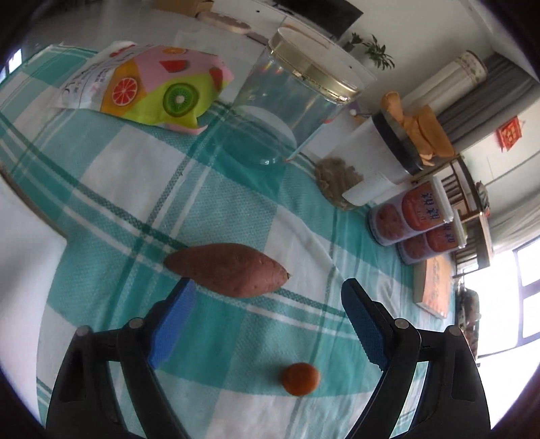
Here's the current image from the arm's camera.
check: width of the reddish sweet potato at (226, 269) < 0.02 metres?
No.
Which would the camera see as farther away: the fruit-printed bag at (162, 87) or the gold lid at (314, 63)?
fruit-printed bag
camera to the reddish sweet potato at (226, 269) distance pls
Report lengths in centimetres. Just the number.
12.7
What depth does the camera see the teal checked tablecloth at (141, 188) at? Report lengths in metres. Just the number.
0.145
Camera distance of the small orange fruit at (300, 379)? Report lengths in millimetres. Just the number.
131
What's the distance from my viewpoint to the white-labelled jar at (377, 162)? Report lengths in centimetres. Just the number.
18.6
